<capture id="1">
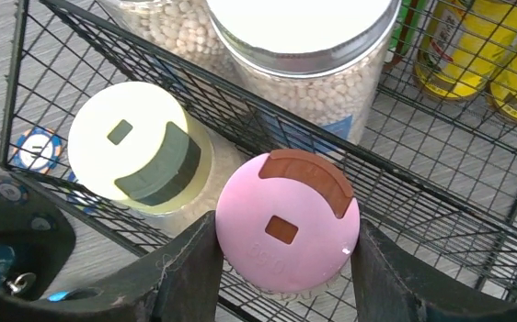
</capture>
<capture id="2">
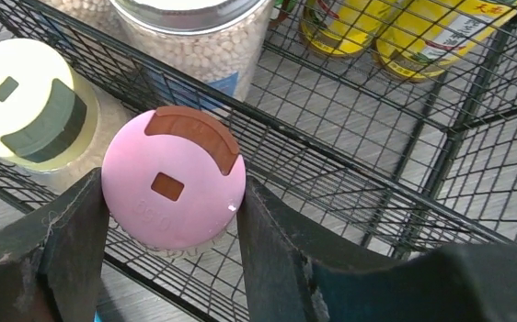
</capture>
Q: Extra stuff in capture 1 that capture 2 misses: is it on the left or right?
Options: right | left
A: left
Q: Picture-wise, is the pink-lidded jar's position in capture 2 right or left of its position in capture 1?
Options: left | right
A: left
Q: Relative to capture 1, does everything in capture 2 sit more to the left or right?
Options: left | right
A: left
